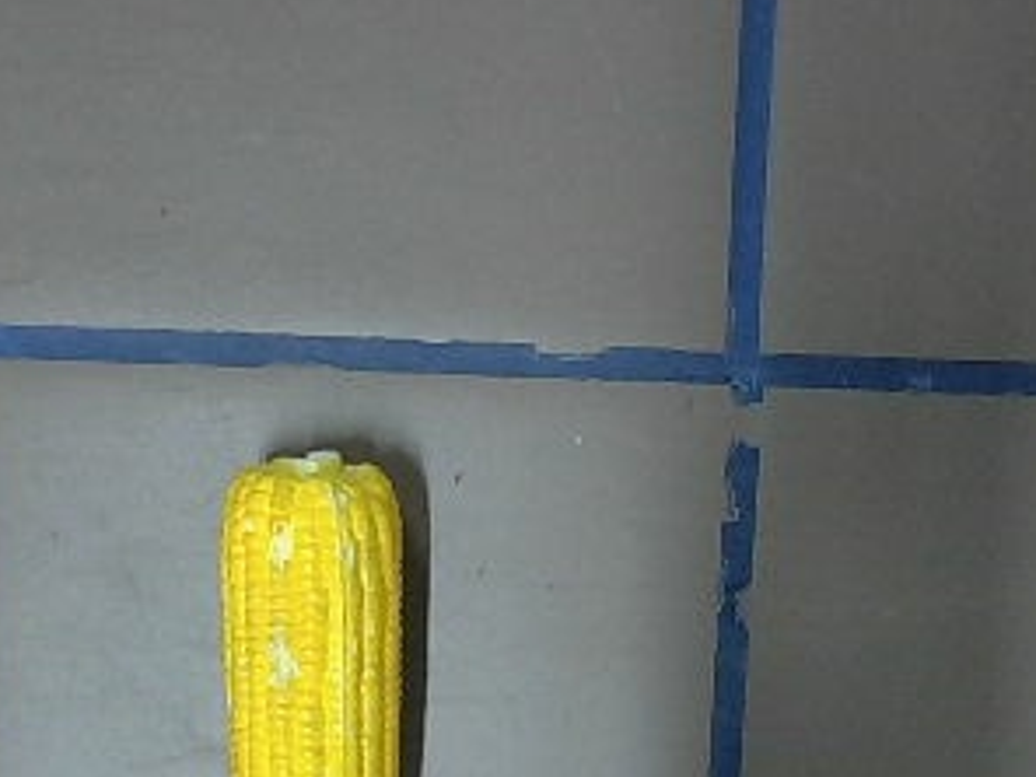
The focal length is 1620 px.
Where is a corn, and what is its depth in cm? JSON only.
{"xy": [313, 526], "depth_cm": 44.5}
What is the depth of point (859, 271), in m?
0.48
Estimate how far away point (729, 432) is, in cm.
48.6
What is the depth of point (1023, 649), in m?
0.50
